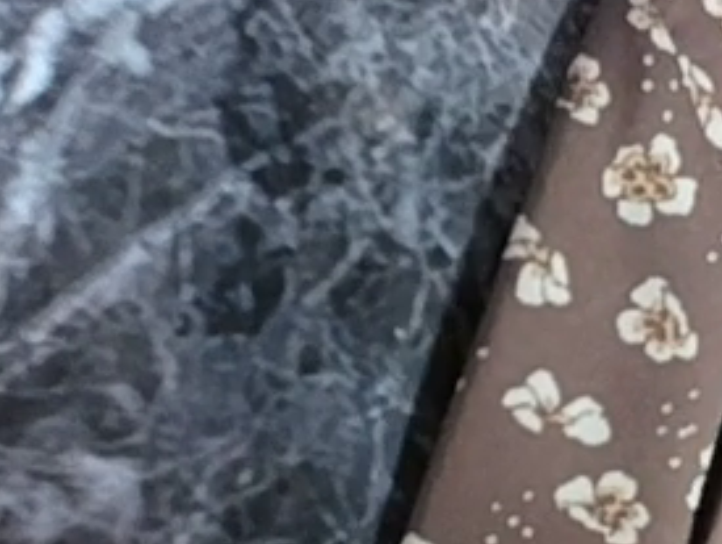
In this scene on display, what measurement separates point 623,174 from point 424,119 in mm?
25

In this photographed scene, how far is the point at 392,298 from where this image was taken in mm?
104

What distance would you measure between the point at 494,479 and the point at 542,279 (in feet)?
0.077

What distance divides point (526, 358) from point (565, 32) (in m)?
0.042

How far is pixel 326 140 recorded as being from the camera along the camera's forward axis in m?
0.104

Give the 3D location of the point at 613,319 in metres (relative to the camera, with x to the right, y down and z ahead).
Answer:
(0.029, 0.006, 0.102)

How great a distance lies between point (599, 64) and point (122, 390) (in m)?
0.068

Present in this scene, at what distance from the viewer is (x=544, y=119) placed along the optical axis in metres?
0.108

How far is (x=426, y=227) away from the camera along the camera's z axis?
0.105m

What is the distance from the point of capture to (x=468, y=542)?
0.099 meters

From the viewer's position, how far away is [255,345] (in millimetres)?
101

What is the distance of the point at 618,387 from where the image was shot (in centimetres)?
10.1

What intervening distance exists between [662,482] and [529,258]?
3.1 cm

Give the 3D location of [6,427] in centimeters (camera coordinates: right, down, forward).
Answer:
(-4.0, 1.7, 9.6)

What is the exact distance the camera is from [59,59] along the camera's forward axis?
10.0 centimetres

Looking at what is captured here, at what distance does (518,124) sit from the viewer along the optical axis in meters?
0.108

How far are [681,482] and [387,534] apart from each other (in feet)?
0.117

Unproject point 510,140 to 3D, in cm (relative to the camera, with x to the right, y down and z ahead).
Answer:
(1.8, -1.6, 10.7)
